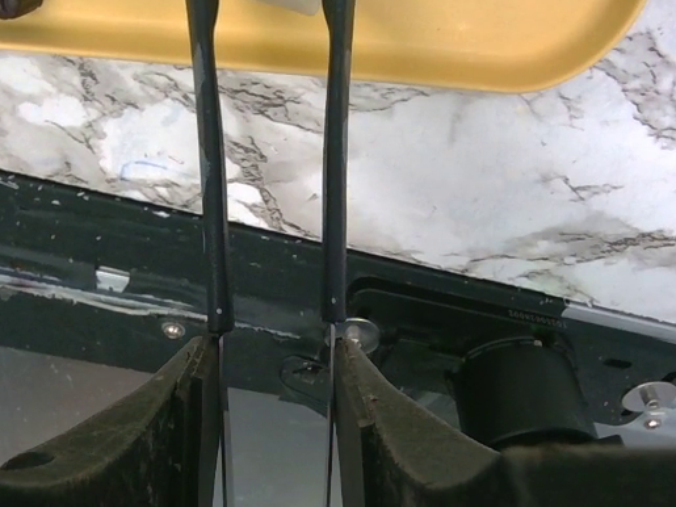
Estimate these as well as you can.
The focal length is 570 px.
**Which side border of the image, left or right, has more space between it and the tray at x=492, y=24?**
Left

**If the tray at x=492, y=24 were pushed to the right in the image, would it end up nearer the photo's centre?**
No

